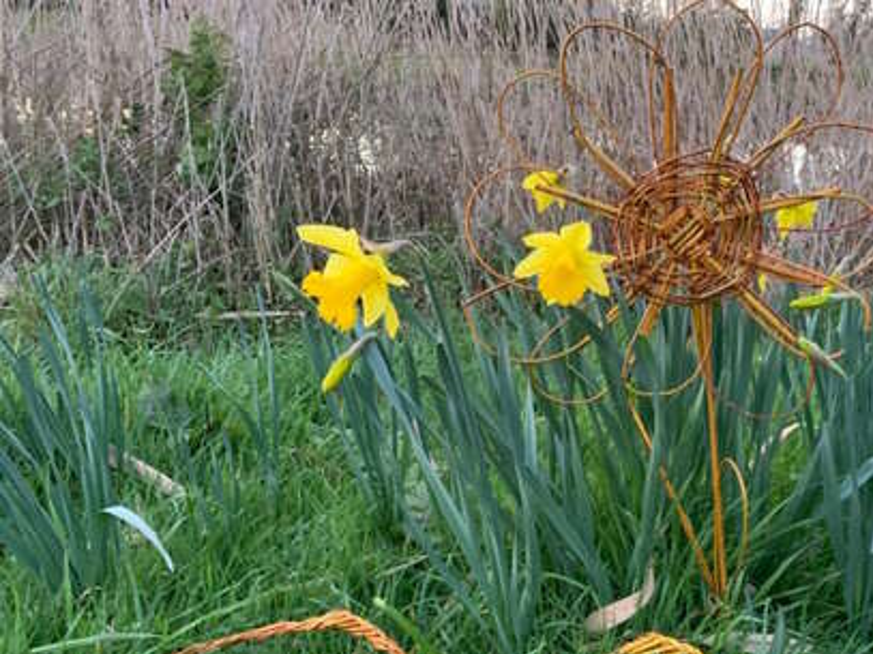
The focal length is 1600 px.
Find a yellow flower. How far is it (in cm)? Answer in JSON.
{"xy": [350, 279], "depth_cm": 103.9}
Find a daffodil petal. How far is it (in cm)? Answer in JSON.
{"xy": [331, 239], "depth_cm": 104.2}
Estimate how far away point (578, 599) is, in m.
1.170
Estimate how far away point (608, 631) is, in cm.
113.6
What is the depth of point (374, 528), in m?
1.313
